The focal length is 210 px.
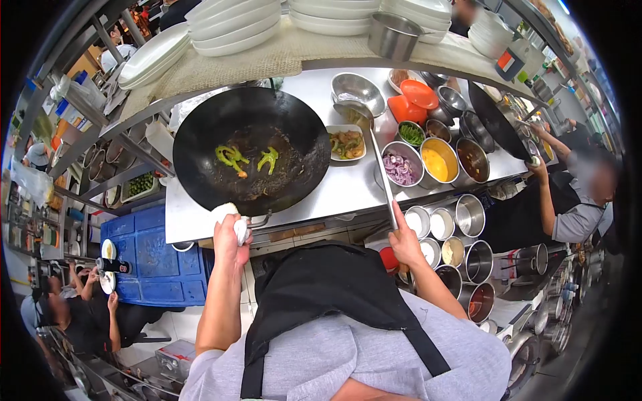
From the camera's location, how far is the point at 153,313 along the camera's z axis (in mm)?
984

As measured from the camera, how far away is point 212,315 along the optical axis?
1.020ft

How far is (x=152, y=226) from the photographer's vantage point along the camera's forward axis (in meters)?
0.947

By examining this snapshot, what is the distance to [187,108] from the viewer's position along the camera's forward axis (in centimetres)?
75.4

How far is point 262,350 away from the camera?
183 millimetres

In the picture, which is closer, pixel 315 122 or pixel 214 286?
pixel 214 286

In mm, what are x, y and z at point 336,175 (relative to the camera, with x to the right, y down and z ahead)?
(72, -101, 754)

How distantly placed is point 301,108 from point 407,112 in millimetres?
451

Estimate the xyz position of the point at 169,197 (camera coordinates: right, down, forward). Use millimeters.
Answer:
(-599, -22, 679)

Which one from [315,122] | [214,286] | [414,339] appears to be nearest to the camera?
[414,339]

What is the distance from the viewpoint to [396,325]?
19.9 cm

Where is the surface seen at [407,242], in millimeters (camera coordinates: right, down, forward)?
(215, 93, 449)

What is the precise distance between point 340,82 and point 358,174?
38.6 cm

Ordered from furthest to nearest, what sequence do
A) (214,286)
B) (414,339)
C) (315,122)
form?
(315,122)
(214,286)
(414,339)

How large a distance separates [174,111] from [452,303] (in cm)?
119.2

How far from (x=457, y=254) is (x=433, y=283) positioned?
491 millimetres

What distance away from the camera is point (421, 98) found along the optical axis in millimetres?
664

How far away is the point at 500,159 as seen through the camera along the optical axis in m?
0.743

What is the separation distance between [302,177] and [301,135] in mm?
150

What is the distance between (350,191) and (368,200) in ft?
0.263

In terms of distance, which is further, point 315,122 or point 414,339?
point 315,122

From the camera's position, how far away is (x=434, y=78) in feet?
2.649
